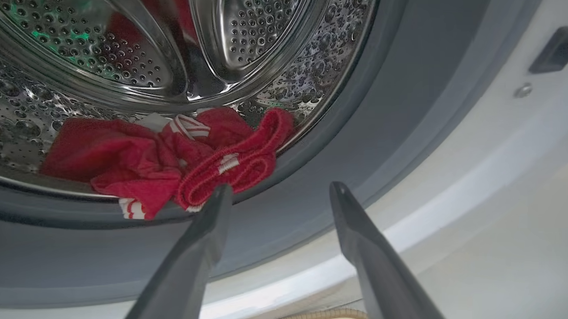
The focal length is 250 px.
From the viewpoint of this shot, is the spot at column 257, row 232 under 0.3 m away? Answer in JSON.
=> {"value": true}
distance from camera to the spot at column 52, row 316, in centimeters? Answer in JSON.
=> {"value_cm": 13.3}
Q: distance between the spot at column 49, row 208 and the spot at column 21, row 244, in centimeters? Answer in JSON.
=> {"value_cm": 3.4}
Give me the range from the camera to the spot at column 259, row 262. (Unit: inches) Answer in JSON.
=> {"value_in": 6.2}
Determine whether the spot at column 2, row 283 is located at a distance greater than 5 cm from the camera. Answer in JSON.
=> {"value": true}
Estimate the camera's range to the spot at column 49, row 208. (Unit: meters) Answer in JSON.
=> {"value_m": 0.172}
